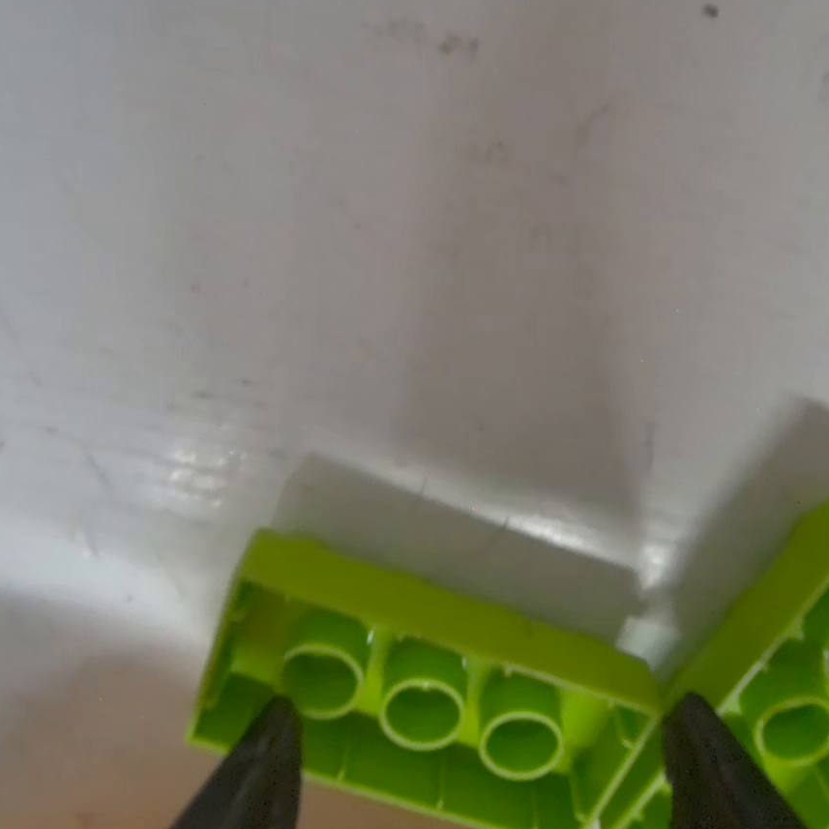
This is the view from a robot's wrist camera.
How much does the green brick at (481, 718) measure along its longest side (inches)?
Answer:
2.5 inches
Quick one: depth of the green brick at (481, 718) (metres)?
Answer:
0.100 metres
